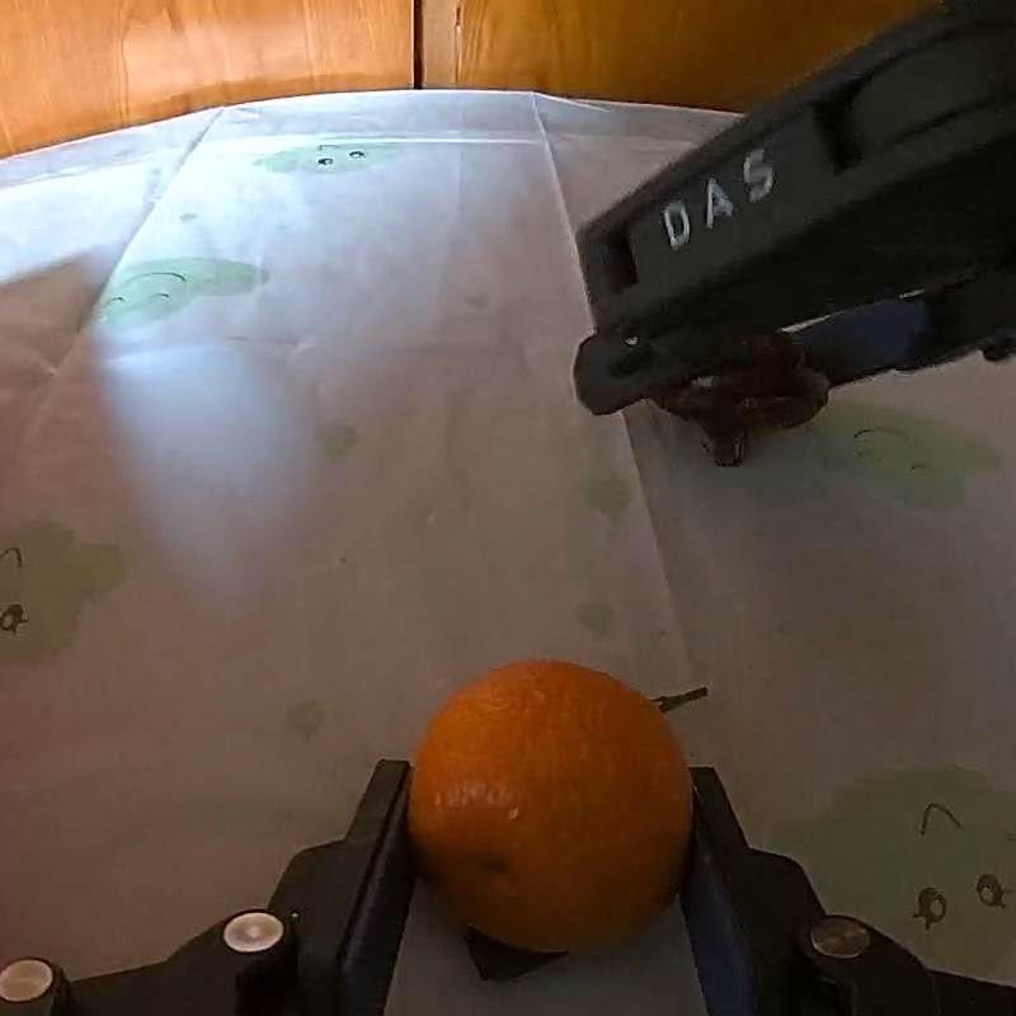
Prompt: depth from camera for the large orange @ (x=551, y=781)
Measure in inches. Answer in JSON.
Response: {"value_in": 3.8}

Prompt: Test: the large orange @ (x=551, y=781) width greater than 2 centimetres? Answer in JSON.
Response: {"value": true}

